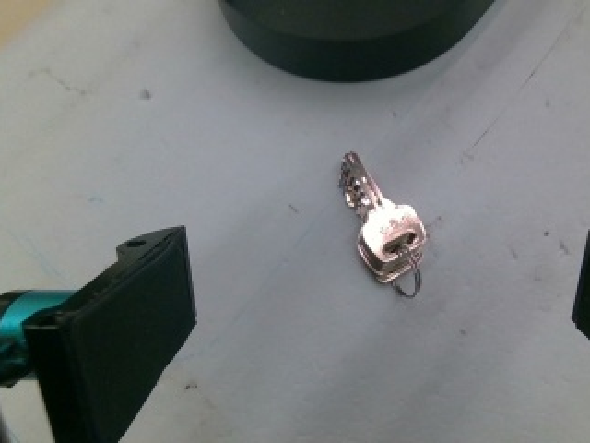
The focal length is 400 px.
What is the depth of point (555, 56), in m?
0.193
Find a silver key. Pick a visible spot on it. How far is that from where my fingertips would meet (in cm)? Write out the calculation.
Where the fingertips would meet: pixel (377, 248), depth ≈ 11.4 cm
Silver key: pixel (393, 235), depth ≈ 16.2 cm
Forward = object depth - fingertip depth = 16.2 - 11.4 = 4.8 cm
Right of the fingertips ≈ 1.1 cm
Down from the fingertips ≈ -0.2 cm
Distance = sqrt(forward^2 + right^2 + down^2) = sqrt(4.8^2 + 1.1^2 + (-0.2)^2) = 4.9 cm
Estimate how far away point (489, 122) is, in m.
0.186
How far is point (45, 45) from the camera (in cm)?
22.1
